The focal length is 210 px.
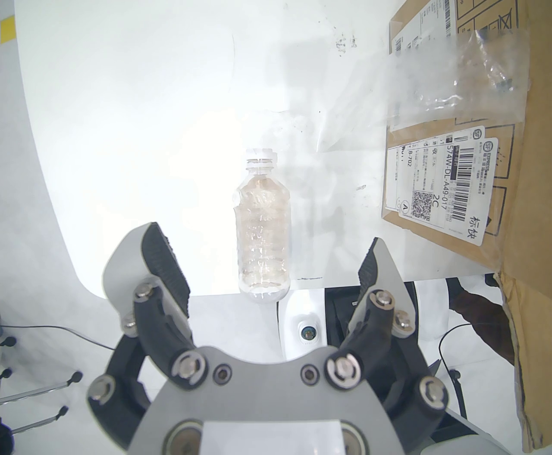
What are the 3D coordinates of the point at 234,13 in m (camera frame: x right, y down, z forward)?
(-0.038, -0.240, 0.213)

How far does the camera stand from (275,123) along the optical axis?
0.248m

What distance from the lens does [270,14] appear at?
8.41 inches

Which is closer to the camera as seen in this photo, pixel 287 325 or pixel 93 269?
pixel 93 269

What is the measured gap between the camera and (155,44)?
8.69 inches

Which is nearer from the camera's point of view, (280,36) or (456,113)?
(456,113)

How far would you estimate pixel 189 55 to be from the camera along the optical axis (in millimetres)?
225

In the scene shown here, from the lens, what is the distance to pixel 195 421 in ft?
0.165

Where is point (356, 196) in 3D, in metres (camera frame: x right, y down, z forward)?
(0.118, -0.045, 0.275)

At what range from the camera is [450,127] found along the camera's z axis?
15.5cm

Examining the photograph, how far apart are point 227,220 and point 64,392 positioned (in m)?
1.832

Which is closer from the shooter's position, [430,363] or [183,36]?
[183,36]

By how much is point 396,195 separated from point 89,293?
133.5cm

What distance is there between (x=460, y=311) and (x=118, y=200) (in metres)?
1.323

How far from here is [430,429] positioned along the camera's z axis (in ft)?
0.168

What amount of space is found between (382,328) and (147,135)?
11.95 inches

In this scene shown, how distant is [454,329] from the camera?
3.640 feet
